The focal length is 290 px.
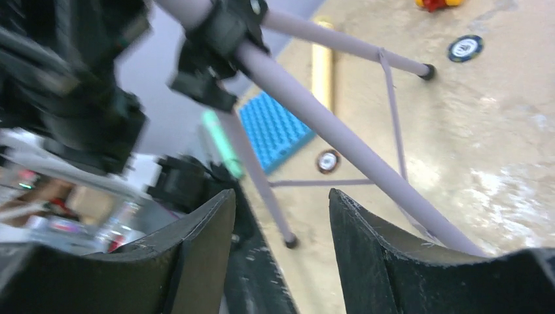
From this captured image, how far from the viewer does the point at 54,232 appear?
0.76 m

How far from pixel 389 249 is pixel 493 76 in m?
0.35

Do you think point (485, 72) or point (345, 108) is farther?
point (345, 108)

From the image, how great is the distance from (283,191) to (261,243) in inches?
3.51

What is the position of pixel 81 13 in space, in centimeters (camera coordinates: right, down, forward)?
(-8.8, -6.4, 12.2)

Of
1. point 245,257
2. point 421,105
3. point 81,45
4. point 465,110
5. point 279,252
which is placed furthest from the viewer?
point 245,257

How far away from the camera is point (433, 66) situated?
372 millimetres

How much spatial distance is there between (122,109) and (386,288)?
231 mm

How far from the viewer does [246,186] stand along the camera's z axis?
53.1cm

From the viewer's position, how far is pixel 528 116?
28.7cm

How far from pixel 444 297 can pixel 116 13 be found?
0.15 meters

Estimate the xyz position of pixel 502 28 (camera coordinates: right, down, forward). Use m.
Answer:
(0.267, -0.161, 0.340)

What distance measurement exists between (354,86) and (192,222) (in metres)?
0.42

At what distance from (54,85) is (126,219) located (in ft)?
2.16

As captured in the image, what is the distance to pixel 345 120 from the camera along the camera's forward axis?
44.3 centimetres

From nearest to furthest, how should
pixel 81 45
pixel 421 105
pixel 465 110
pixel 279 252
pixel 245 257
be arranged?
pixel 81 45 < pixel 465 110 < pixel 421 105 < pixel 279 252 < pixel 245 257

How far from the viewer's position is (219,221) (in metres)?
0.11

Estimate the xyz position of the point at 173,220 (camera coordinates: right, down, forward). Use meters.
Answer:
(-0.247, 0.133, 0.637)

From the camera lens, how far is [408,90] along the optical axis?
1.285ft

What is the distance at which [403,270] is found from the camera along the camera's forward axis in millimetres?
65

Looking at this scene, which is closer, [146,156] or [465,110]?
[465,110]

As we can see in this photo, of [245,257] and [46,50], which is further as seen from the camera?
[245,257]

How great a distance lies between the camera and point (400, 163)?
35.3 cm
